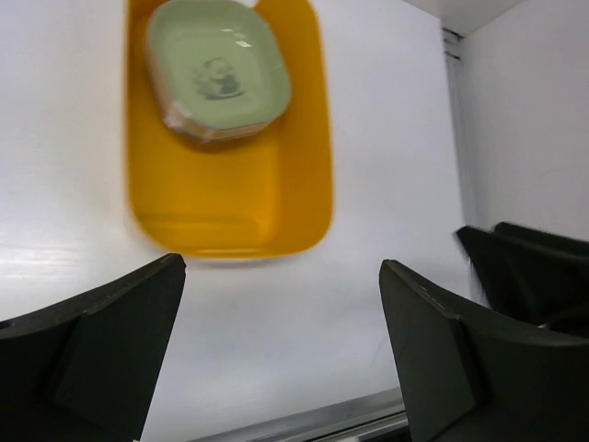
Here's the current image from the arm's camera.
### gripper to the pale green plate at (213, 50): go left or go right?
left

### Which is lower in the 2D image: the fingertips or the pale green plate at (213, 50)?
the fingertips

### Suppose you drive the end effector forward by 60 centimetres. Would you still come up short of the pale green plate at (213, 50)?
no

